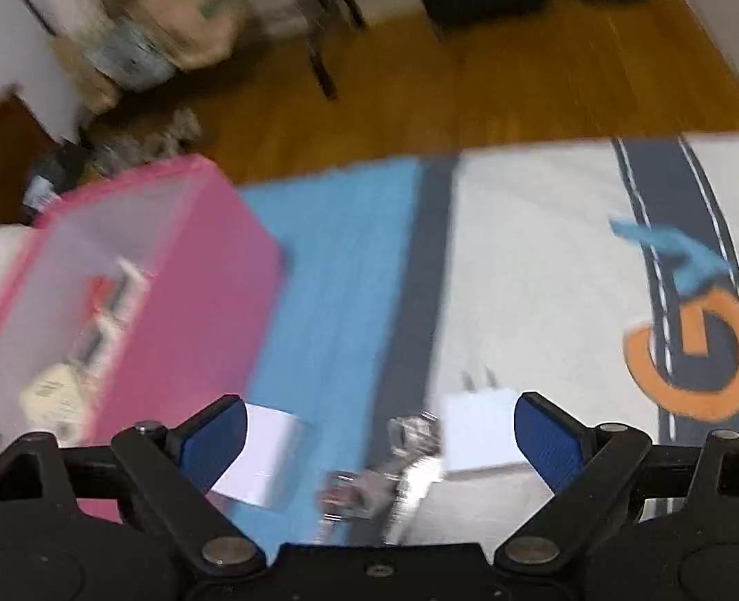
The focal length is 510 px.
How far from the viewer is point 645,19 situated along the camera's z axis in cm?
106.8

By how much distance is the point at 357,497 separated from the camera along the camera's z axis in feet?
0.825

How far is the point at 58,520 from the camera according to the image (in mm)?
56

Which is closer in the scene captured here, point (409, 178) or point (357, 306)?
point (357, 306)

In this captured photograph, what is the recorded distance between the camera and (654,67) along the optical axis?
95.8 centimetres

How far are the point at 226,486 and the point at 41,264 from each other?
266mm

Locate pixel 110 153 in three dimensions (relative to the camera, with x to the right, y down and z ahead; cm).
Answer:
(-81.7, -45.8, 142.5)

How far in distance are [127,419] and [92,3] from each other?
4.097 feet

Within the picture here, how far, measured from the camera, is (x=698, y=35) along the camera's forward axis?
97.2cm

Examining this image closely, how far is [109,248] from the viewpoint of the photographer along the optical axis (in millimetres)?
412

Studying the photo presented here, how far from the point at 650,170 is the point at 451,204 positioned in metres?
0.141

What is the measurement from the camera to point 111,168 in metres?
1.374

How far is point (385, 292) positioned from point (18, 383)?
30.9 centimetres

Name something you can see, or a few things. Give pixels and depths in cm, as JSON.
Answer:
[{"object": "white square block", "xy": [266, 456], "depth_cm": 25.8}, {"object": "pink box", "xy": [194, 305], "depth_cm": 27.8}, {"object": "white plug charger", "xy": [479, 431], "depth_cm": 24.7}]

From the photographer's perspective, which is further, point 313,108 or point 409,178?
point 313,108

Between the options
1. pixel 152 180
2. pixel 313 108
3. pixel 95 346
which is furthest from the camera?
pixel 313 108

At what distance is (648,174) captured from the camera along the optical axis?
0.975 feet

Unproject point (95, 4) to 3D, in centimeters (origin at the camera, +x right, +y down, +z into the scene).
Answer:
(-69.7, -74.2, 100.6)
